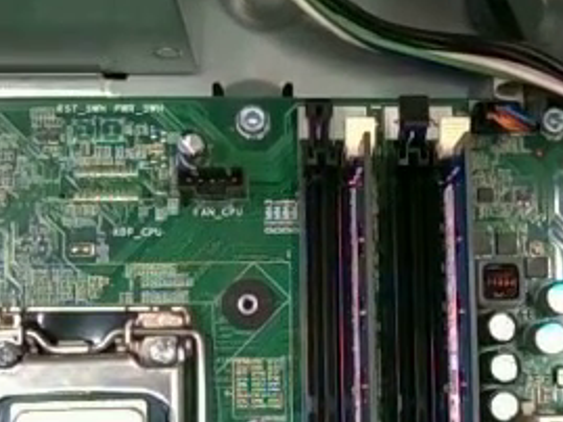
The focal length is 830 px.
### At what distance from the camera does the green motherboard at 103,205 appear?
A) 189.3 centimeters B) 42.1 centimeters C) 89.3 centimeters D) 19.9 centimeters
D

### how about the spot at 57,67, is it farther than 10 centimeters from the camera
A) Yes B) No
A

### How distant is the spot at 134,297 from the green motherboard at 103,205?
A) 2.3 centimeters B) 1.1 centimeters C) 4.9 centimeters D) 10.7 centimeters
A

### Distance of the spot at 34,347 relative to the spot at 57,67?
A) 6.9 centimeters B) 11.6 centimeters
A

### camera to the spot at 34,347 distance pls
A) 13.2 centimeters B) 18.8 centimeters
B

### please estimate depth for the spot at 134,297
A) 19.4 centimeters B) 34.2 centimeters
A

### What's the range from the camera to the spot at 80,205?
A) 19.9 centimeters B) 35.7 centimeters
A

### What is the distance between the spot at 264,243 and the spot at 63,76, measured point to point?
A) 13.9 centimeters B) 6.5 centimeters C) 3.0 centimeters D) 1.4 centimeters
B

